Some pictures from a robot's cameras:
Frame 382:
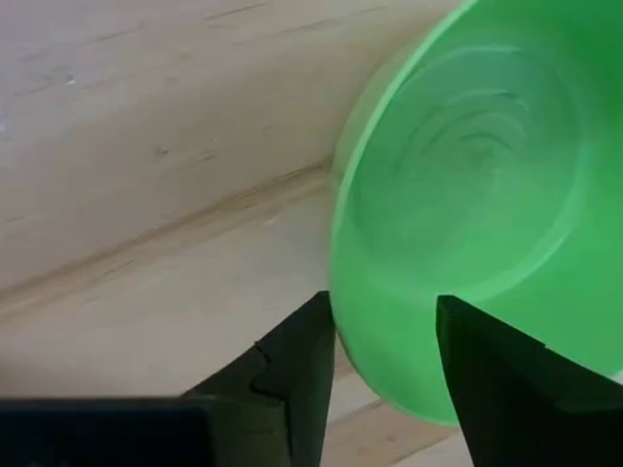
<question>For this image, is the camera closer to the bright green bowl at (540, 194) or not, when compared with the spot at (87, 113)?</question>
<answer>no</answer>
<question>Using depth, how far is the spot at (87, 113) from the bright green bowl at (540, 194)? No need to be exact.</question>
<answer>137 millimeters</answer>
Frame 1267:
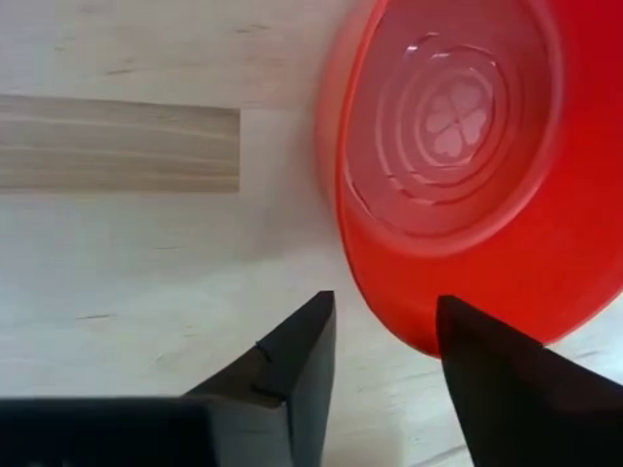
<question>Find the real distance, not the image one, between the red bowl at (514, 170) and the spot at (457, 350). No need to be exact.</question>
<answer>80 millimeters</answer>
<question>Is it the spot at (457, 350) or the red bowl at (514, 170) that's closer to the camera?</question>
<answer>the spot at (457, 350)</answer>
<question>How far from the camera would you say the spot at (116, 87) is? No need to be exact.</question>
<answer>99 millimeters</answer>
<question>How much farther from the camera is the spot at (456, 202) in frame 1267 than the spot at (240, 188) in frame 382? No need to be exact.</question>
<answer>20 millimeters</answer>
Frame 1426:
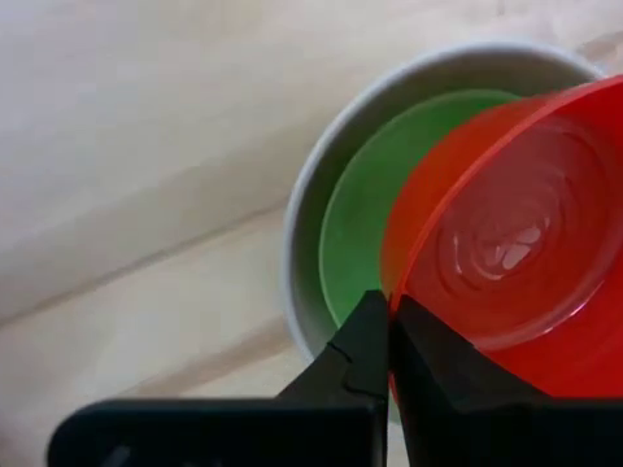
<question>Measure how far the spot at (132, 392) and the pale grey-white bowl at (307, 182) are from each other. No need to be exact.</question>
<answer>152 millimeters</answer>
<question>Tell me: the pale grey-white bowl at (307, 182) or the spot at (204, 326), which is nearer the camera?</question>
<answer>the pale grey-white bowl at (307, 182)</answer>
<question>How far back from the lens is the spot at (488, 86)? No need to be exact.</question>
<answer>148 millimeters</answer>
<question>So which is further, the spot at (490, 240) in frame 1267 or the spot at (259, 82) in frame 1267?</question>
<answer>the spot at (490, 240) in frame 1267</answer>
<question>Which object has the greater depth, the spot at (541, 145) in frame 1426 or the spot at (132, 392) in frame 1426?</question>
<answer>the spot at (132, 392) in frame 1426</answer>
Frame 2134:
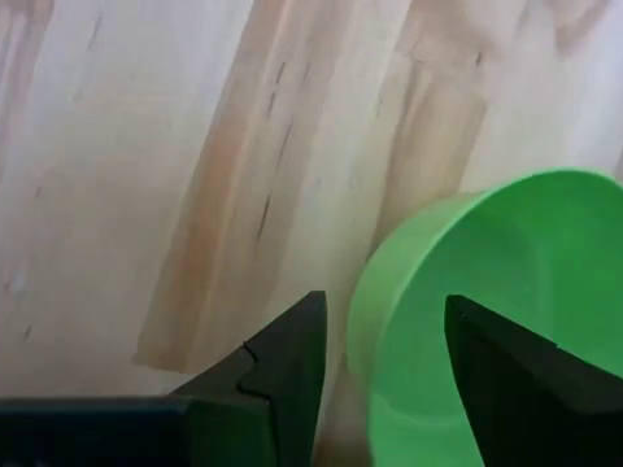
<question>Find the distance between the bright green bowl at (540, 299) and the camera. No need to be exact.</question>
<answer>168 millimeters</answer>
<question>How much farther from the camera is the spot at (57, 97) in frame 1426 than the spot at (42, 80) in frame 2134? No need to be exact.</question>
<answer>76 millimeters</answer>
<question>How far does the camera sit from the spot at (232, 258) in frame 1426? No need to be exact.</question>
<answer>210 millimeters</answer>
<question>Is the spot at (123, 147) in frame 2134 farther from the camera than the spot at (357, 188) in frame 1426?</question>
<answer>no</answer>
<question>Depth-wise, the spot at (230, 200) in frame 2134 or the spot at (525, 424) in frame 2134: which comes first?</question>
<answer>the spot at (525, 424) in frame 2134</answer>
